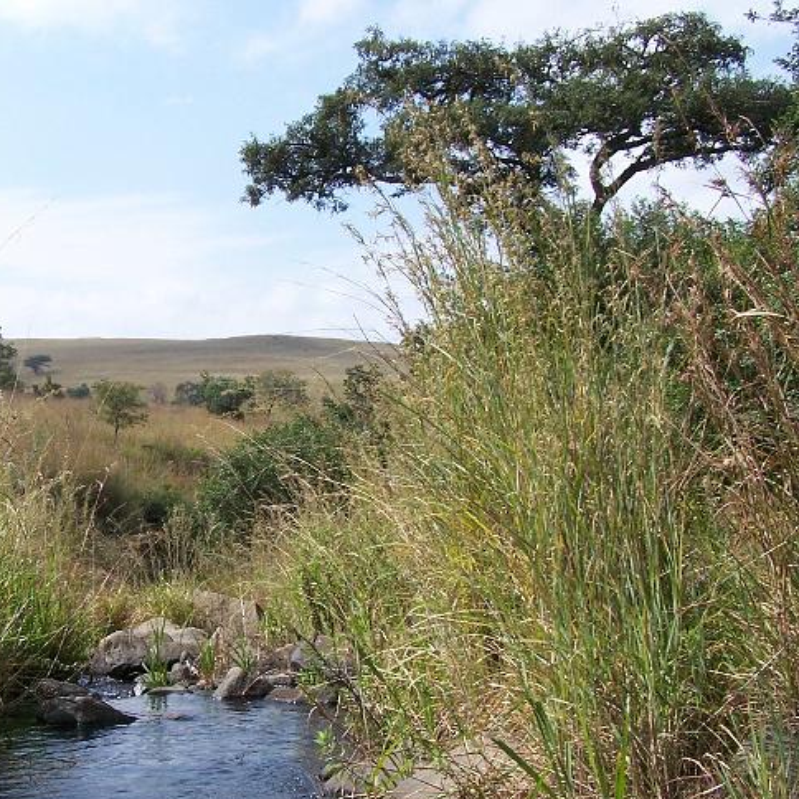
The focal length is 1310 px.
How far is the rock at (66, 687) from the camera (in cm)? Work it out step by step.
Opposite edges: (33, 691), (87, 688)
Physical size ≈ 34.2 cm
Size in the image = √((87 − 33)² + (691 − 688)²) = 54 px
Distance from the camera = focal length × physical size / size in the image = 1310 × 34.2 / 54 = 829.7 cm
